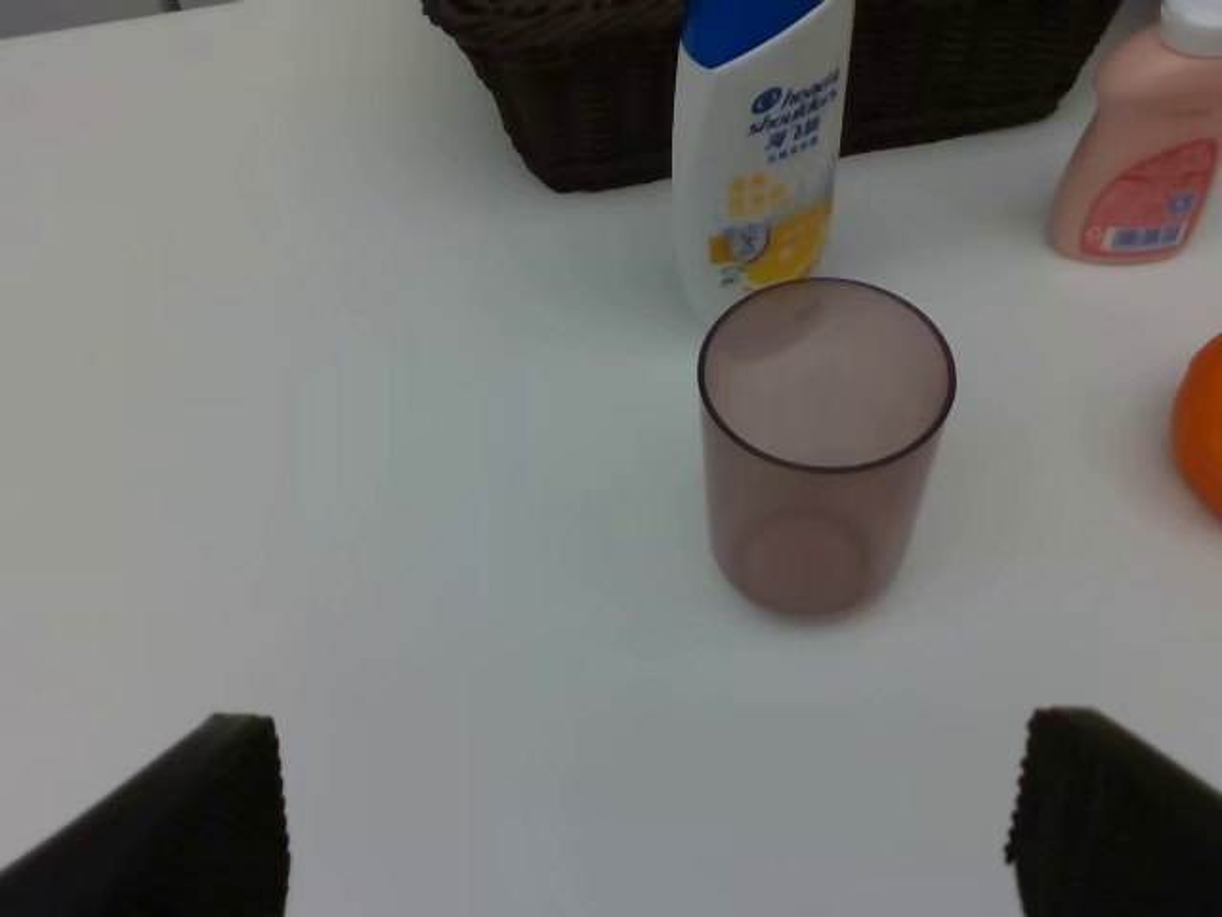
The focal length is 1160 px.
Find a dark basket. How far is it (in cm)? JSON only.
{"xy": [575, 106], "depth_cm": 46.4}
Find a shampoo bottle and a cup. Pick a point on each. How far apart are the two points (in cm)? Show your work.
Shampoo bottle: pixel (762, 153), depth ~ 37.0 cm
Cup: pixel (825, 444), depth ~ 36.8 cm
Gap in the image plane ~ 9.4 cm
Depth gap = 37.0 - 36.8 = 0.2 cm
Distance = sqrt(gap in the image plane**2 + depth gap**2) = sqrt(9.4**2 + 0.2**2) = 9.4 cm
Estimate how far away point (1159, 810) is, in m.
0.09
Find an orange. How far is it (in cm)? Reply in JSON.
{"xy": [1203, 425], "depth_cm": 38.8}
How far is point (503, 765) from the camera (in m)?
0.37
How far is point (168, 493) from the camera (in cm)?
43.3
